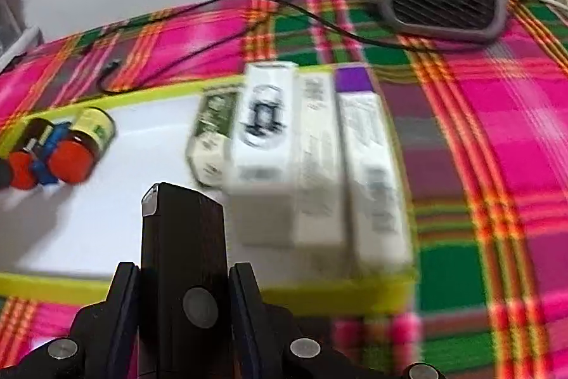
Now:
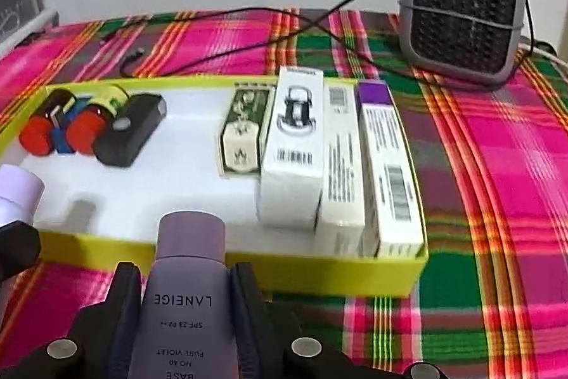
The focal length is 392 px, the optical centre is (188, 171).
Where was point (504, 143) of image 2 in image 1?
[505, 106]
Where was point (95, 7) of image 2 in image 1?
[76, 17]
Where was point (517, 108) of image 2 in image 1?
[516, 63]
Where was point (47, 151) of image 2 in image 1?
[32, 184]
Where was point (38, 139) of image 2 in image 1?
[22, 174]
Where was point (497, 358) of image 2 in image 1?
[507, 360]
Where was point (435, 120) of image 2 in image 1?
[426, 92]
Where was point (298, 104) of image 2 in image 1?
[266, 107]
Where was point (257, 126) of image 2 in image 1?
[225, 137]
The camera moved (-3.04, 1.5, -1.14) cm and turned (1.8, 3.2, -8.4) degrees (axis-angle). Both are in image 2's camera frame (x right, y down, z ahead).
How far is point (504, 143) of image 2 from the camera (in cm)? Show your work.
Match in image 1: (505, 106)
Lens distortion: too large to triangulate
Depth ≈ 22.6 cm
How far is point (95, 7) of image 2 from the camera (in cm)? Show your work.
Match in image 1: (76, 17)
Lens distortion: too large to triangulate
Depth ≈ 69.8 cm
